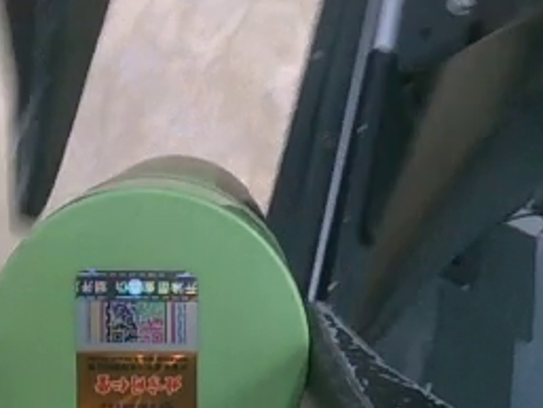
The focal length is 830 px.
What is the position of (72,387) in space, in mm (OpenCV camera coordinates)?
(-30, 27, 122)

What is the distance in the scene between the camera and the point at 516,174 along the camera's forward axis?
15.9cm

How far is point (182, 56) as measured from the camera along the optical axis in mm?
428

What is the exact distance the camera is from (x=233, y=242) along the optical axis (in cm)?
12.2

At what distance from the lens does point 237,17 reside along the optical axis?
0.456m

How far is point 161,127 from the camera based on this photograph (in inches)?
15.96

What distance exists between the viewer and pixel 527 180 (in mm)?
160

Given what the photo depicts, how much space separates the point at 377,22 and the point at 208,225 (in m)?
0.408

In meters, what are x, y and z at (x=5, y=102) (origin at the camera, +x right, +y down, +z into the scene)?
(-0.123, -0.047, 0.370)

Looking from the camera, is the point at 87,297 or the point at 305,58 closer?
the point at 87,297

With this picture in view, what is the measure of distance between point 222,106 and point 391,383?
0.336 m

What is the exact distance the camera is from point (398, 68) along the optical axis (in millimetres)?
490

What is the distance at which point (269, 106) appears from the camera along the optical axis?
0.444 m

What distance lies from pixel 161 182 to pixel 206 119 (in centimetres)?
29.8

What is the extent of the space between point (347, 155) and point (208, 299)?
342mm

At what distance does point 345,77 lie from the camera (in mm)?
479

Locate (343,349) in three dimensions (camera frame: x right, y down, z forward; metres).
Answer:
(0.010, 0.020, 0.116)

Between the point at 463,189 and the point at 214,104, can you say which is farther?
the point at 214,104

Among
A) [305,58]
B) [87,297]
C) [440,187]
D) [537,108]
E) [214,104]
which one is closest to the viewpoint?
[87,297]

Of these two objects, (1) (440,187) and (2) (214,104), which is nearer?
(1) (440,187)

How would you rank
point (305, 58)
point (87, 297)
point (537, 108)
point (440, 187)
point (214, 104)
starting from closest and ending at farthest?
point (87, 297), point (537, 108), point (440, 187), point (214, 104), point (305, 58)

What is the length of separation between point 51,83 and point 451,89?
8.4 centimetres

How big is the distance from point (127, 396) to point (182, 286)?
19 millimetres
